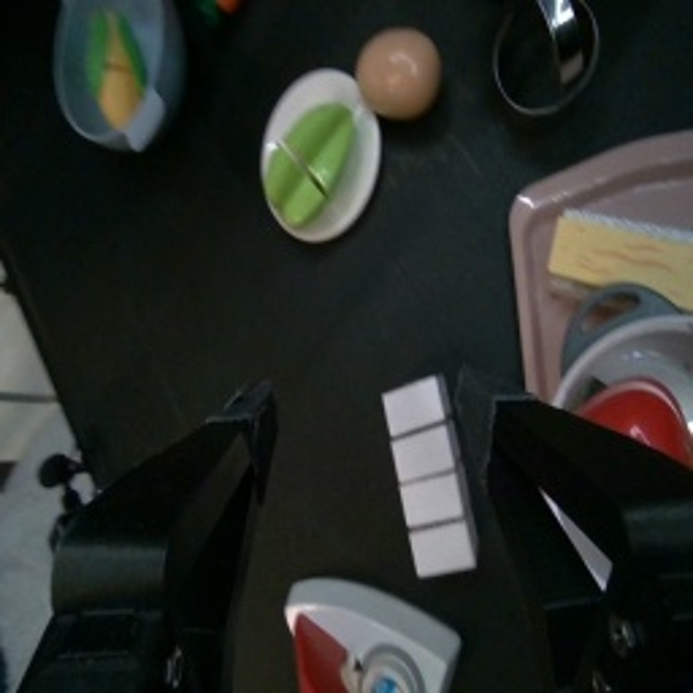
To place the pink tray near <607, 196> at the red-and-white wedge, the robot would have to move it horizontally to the left in the image.
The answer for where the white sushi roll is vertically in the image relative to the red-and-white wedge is up.
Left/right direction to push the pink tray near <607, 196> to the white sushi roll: left.
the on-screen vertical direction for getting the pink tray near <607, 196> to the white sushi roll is down
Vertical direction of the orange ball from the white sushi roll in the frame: up
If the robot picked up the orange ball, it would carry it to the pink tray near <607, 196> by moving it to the right in the frame.
